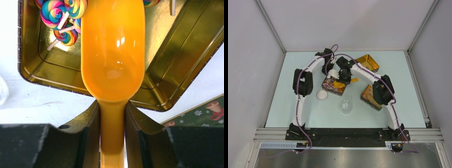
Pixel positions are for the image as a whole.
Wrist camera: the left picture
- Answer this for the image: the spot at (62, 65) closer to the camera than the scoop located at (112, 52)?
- nope
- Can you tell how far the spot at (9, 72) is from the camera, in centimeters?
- 17.5cm
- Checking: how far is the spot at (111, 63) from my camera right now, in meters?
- 0.128m
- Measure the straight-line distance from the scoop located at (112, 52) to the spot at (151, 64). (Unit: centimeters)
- 8.8cm
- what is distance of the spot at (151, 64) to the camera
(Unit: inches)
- 7.7in
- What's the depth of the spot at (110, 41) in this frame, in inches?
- 5.0in
